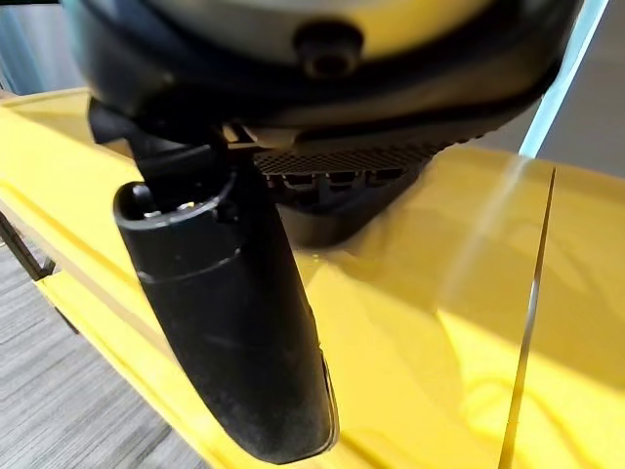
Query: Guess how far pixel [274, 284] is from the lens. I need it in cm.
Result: I'd say 6.1 cm.
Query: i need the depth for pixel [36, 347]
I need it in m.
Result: That's 0.814 m.
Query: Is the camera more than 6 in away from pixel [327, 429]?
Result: no
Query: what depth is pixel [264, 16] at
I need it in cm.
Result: Roughly 4.2 cm.
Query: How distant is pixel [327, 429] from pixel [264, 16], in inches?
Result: Somewhere around 3.7 in.
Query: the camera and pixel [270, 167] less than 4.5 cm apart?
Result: no
